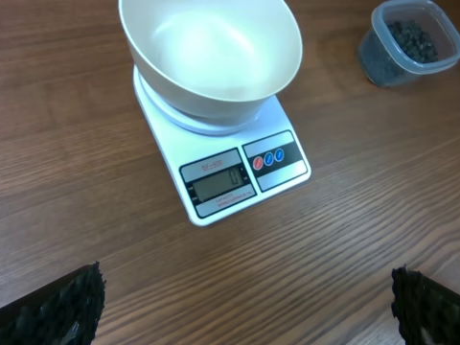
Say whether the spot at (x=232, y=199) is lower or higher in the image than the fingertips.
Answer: higher
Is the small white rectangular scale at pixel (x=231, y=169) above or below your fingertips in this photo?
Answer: above
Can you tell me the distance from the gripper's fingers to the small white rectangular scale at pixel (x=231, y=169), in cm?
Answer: 23.3 centimetres
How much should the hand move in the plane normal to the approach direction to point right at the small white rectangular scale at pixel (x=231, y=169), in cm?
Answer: left by 2.4 centimetres, down by 6.7 centimetres
